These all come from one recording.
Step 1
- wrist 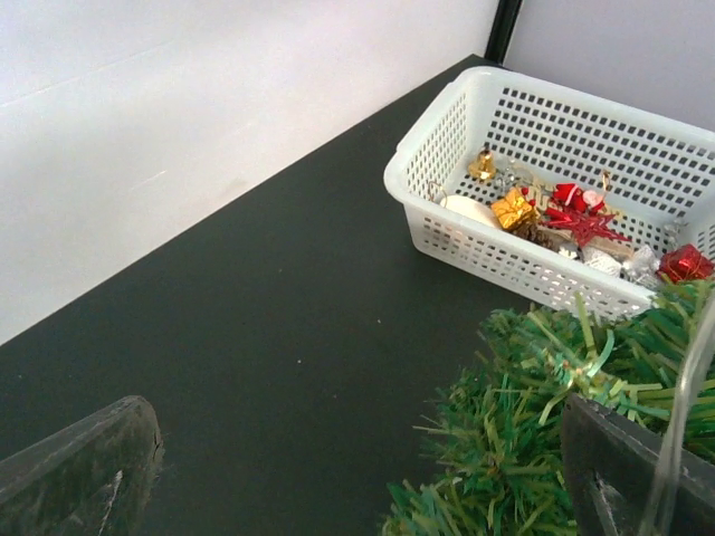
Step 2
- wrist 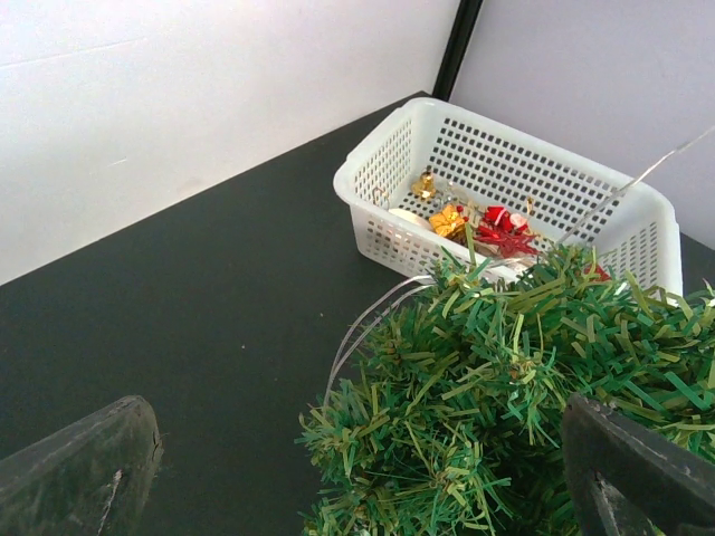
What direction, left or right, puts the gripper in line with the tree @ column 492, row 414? Right.
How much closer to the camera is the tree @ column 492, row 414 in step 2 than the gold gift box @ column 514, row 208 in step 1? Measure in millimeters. 310mm.
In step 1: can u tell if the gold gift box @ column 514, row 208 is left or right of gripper Right.
